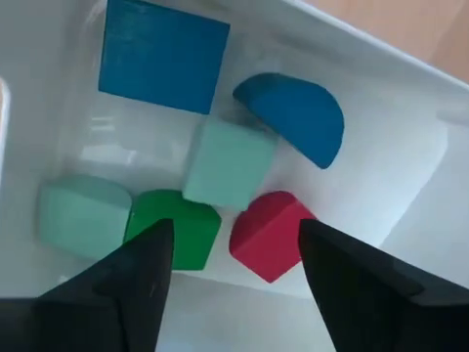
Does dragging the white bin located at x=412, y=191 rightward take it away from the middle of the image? yes
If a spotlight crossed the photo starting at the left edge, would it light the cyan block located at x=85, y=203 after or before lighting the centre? before
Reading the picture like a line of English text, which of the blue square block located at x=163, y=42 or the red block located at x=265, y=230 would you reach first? the blue square block
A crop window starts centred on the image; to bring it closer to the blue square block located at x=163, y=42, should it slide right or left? left
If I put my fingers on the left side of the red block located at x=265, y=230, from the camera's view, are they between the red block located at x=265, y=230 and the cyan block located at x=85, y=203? yes
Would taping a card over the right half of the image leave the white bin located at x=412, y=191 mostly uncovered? no
